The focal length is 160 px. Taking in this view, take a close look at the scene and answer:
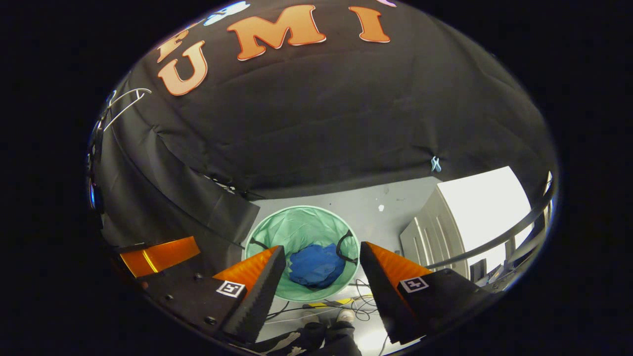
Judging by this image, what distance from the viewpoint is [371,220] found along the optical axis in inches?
39.93

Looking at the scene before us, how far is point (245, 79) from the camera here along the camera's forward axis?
1.543ft

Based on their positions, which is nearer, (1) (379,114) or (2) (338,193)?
(1) (379,114)

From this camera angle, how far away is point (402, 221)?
958 mm

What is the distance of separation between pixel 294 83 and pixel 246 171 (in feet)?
2.045

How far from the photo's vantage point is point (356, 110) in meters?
0.701

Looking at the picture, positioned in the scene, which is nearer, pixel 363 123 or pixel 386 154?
pixel 363 123

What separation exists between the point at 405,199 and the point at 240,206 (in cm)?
125.6

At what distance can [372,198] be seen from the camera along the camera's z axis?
1140 millimetres

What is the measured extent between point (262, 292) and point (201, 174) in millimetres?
1030

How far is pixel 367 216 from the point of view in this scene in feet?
3.425

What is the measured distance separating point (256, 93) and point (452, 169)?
59.57 inches

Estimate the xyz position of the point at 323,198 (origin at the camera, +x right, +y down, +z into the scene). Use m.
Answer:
(0.039, 0.147, 1.205)

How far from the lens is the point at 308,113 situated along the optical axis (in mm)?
686

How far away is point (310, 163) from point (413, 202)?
83.1 cm

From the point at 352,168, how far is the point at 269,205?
2.354 ft

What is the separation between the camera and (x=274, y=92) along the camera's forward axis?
0.564 m

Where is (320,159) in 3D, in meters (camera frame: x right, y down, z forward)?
(0.013, -0.146, 0.937)

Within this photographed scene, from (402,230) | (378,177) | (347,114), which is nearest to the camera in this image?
(347,114)

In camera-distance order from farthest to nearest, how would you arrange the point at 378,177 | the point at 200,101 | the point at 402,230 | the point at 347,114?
the point at 378,177 → the point at 402,230 → the point at 347,114 → the point at 200,101

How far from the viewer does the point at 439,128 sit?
2.702 ft

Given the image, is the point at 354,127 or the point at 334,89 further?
the point at 354,127

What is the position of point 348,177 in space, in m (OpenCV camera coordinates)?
(0.219, -0.034, 1.113)
